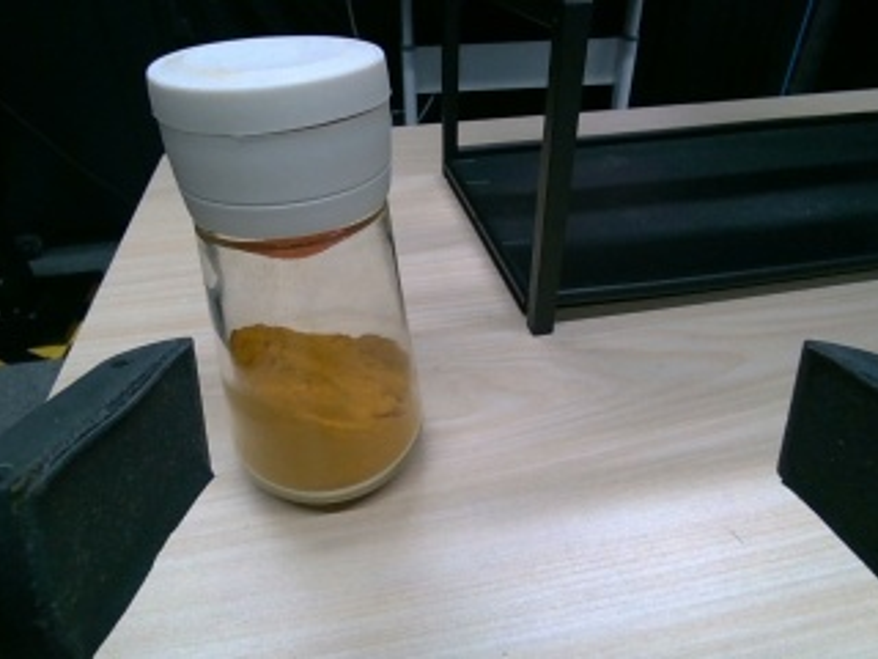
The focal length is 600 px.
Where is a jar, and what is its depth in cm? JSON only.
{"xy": [270, 102], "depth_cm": 13.4}
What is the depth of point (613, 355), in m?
0.28
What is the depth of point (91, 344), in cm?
28.1
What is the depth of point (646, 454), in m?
0.23
